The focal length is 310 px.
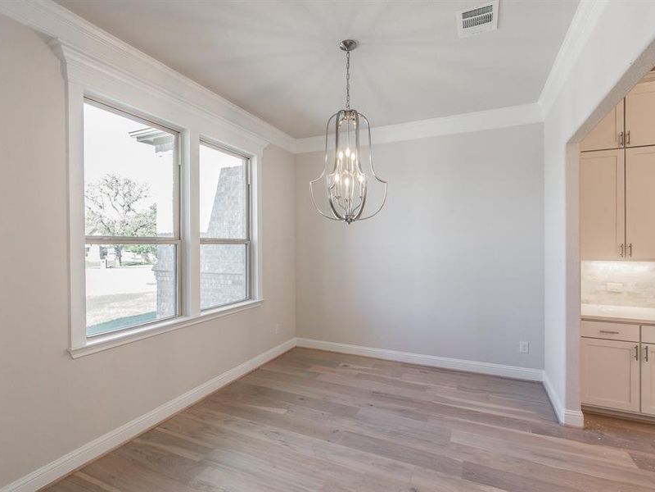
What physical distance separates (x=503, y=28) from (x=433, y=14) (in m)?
0.51

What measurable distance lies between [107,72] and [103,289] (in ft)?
4.89

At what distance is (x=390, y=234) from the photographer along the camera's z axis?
3.80 metres

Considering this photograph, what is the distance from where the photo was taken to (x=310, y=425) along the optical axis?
248 cm

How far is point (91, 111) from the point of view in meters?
2.22

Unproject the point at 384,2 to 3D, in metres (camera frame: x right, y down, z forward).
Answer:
(0.34, -1.43, 1.82)

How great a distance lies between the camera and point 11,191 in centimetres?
178

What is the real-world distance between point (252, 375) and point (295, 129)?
9.66ft

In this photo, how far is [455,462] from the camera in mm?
2020

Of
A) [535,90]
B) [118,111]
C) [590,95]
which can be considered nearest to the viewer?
[590,95]

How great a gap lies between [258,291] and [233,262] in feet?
1.50

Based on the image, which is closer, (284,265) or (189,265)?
(189,265)

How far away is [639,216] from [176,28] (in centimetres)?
378

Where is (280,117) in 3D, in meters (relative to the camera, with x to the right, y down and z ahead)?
(-0.52, -1.45, 3.55)

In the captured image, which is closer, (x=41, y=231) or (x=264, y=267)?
(x=41, y=231)

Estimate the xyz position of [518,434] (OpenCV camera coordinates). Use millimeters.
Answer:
(1439, 1408, 2287)

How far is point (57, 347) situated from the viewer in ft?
6.43

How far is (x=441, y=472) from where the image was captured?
6.34 ft

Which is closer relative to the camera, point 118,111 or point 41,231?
point 41,231

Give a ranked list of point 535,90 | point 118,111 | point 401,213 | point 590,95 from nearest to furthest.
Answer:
point 590,95, point 118,111, point 535,90, point 401,213

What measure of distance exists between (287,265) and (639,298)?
371cm

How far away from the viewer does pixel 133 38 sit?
2.18 metres

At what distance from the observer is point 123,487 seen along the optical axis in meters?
1.89
